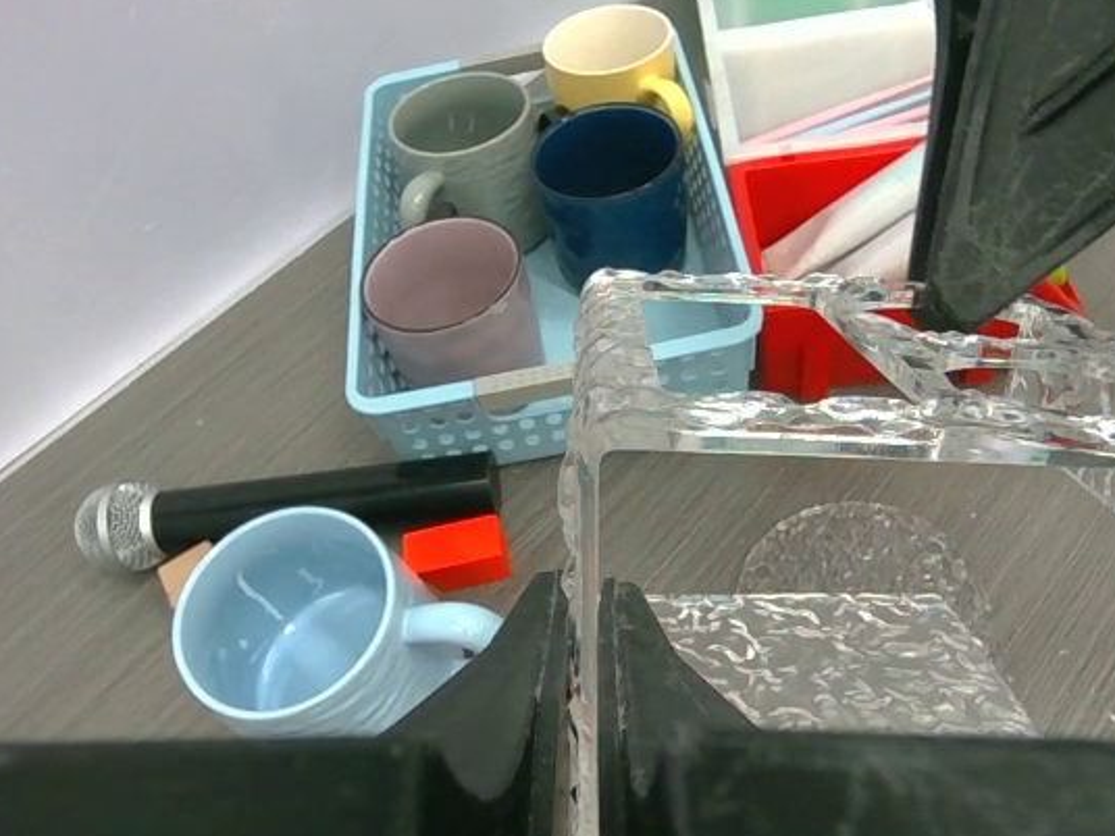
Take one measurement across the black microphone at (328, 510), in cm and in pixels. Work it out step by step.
Physical size ≈ 22.7 cm
Edges: (75, 531), (500, 496)
Apparent size = sqrt((500 - 75)^2 + (531 - 496)^2) = 426 px
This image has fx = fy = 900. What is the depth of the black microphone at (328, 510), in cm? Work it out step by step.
Distance = focal length * physical size / apparent size = 900 * 22.7 / 426 = 48.0 cm
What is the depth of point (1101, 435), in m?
0.108
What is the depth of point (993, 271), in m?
0.167
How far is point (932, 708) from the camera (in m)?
0.182
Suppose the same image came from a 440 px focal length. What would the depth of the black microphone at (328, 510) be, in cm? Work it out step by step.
Distance = focal length * physical size / apparent size = 440 * 22.7 / 426 = 23.4 cm
